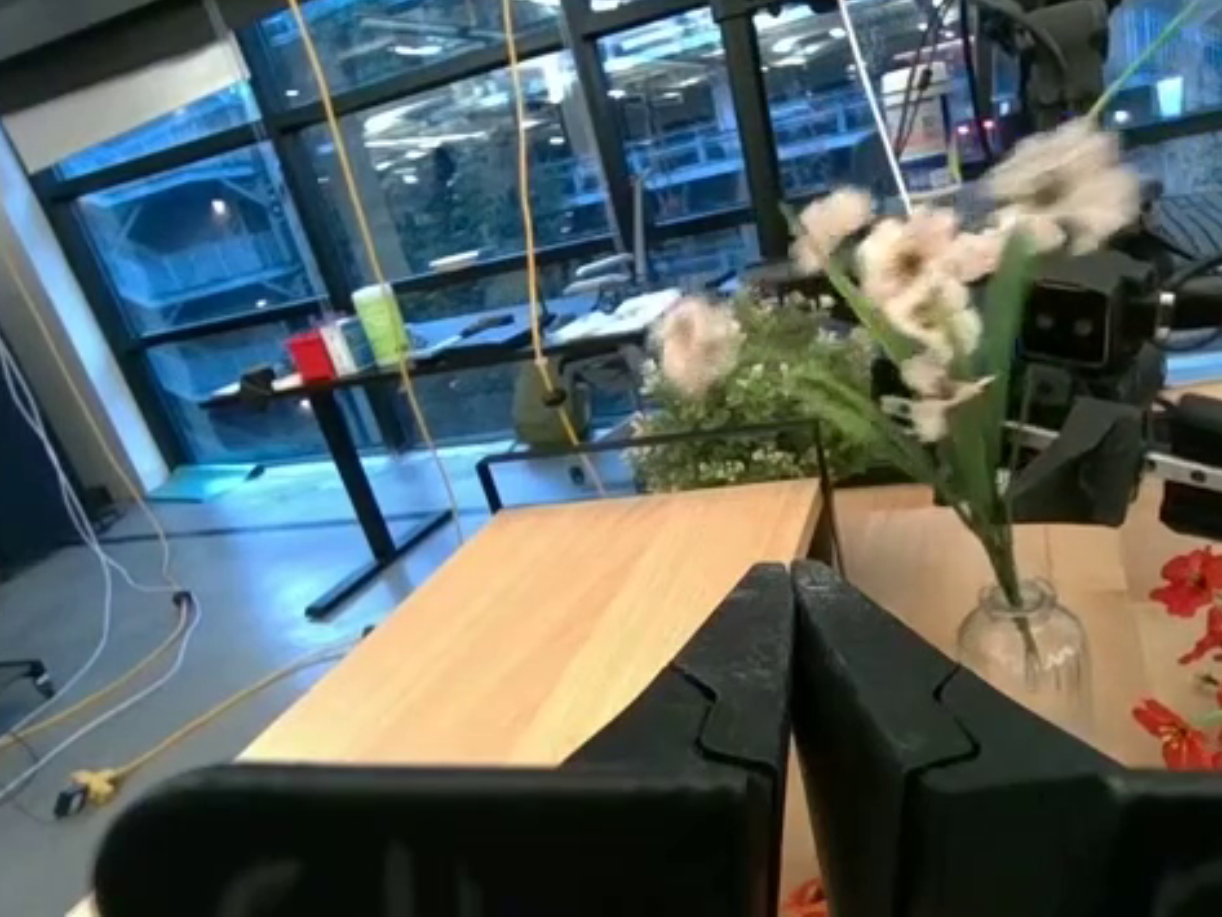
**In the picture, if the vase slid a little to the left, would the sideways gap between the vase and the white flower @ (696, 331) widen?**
no

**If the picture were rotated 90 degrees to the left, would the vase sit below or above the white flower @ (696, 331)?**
above

